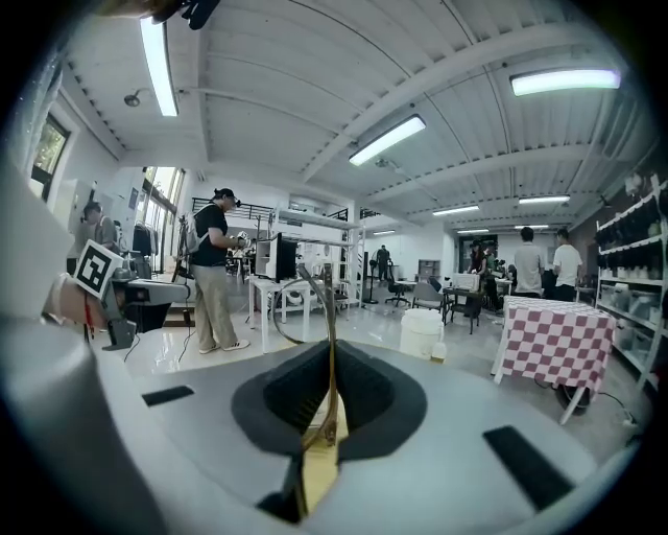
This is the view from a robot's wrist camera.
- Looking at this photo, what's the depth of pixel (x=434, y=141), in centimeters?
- About 170.6 centimeters.
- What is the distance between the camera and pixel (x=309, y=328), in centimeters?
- Around 218.2 centimeters.
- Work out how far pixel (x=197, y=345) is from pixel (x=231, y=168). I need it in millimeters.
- Best guess: 2950 millimeters.
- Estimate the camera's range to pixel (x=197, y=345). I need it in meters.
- I'd estimate 1.346 meters.
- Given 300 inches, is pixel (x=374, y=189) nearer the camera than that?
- yes
